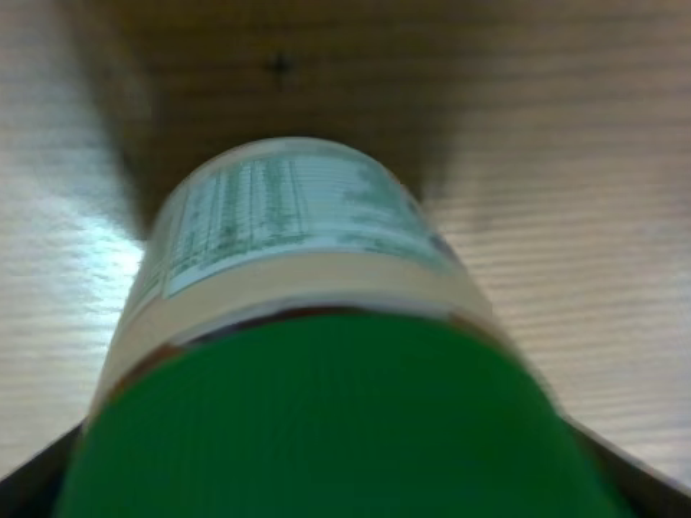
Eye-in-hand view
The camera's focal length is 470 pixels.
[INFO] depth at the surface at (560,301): 5.7 in
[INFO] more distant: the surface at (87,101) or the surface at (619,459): the surface at (87,101)
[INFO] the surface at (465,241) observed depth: 5.0 in
